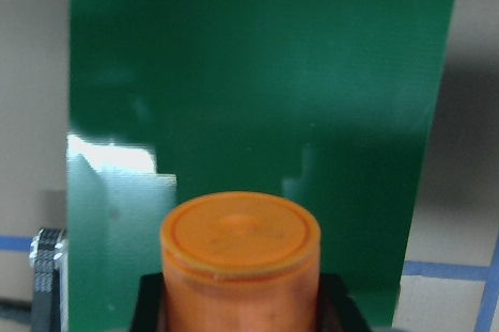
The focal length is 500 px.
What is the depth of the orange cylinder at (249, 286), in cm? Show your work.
Real size ≈ 4.2 cm
Endpoints: (166, 286), (317, 286)
Size in the image = 317 − 166 = 151 px
Depth = focal length × real size / size in the image = 500 × 4.2 / 151 = 13.9 cm
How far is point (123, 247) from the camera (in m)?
0.220
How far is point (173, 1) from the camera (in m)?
0.193
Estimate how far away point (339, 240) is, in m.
0.215
